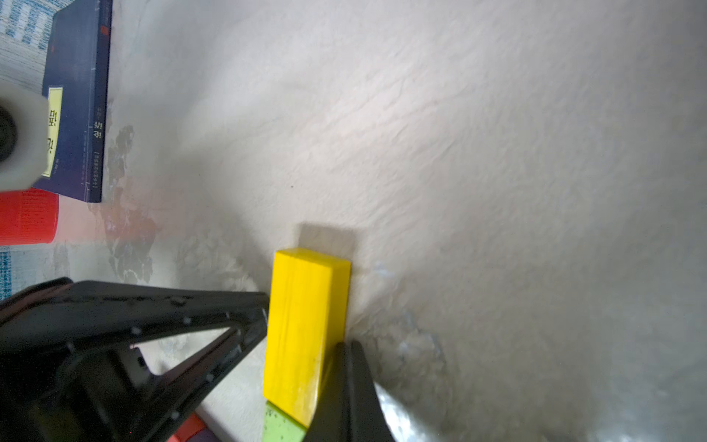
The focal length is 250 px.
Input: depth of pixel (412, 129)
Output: About 8.7 cm
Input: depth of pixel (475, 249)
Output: About 7.8 cm
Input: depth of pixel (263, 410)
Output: About 12.7 cm
